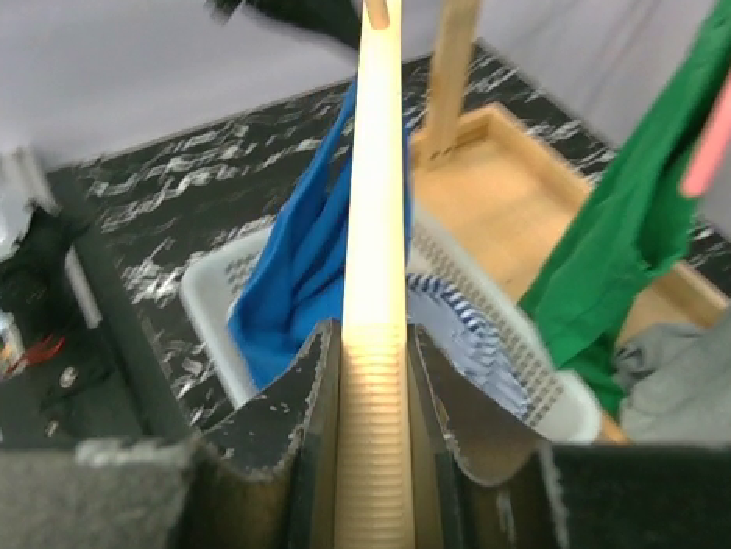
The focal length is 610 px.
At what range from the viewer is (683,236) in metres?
0.378

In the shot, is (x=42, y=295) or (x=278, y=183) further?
(x=278, y=183)

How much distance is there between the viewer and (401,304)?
129 millimetres

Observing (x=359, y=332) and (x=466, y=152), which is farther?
(x=466, y=152)

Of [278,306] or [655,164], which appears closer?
[655,164]

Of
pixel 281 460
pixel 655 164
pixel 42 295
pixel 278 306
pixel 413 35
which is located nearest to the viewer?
pixel 281 460

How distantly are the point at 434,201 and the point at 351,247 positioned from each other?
684 millimetres

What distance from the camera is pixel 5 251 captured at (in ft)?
1.802

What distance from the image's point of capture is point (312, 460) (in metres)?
0.072

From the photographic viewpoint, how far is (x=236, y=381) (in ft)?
1.742

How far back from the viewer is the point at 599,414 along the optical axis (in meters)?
0.520

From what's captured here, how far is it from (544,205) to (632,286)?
0.401m

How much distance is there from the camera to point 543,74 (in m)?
0.974

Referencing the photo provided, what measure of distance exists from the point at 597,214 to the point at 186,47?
618 mm

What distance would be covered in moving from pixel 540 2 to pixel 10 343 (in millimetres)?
850

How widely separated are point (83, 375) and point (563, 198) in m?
0.616

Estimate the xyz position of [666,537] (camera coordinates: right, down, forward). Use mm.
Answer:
(15, 13, 31)

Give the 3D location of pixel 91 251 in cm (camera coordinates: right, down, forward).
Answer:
(-33.3, -2.8, 74.8)

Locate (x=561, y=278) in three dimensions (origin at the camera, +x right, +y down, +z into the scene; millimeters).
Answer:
(169, 3, 519)

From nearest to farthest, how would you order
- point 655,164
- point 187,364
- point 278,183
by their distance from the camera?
point 655,164 < point 187,364 < point 278,183

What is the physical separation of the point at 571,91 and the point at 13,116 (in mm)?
806

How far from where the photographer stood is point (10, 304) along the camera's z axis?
1.953ft

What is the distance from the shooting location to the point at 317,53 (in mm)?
968
